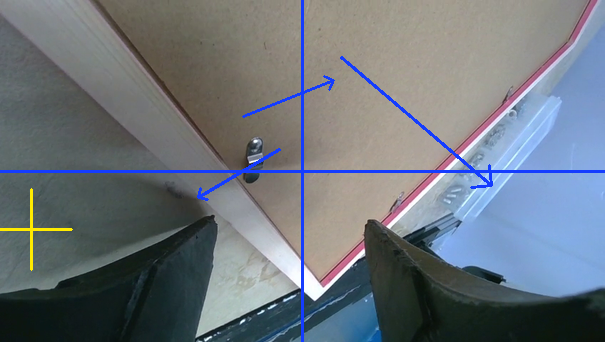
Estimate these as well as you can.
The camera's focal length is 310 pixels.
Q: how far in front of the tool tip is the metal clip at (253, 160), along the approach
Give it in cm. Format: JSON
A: {"result_cm": 2.0}
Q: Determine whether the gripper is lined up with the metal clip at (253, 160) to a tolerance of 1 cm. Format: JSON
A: {"result": false}
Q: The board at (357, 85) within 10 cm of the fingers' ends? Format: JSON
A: {"result": true}
